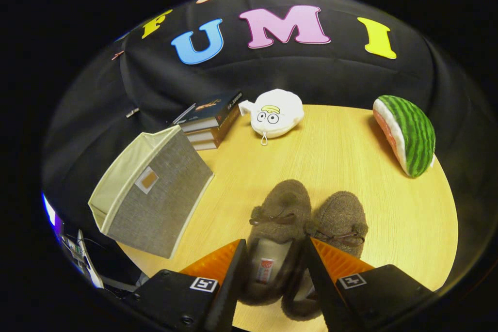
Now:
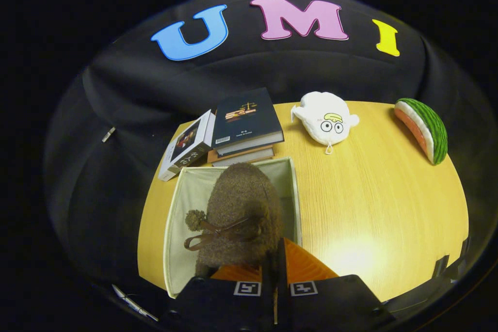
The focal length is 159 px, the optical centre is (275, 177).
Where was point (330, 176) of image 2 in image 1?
[252, 163]
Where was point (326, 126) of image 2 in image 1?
[261, 117]
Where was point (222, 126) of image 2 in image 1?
[189, 114]
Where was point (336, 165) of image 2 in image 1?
[264, 155]
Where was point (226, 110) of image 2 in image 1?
[201, 103]
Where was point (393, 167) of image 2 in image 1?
[332, 165]
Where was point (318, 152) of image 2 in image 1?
[257, 143]
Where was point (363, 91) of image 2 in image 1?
[353, 100]
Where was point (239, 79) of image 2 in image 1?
[233, 83]
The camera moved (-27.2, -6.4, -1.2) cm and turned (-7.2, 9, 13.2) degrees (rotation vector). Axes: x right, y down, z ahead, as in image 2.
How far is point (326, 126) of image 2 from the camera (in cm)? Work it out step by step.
Match in image 1: (261, 117)
Lens distortion: too large to triangulate
Estimated depth ≈ 37.5 cm
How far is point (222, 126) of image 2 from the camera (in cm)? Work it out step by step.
Match in image 1: (189, 114)
Lens distortion: too large to triangulate
Estimated depth ≈ 37.1 cm
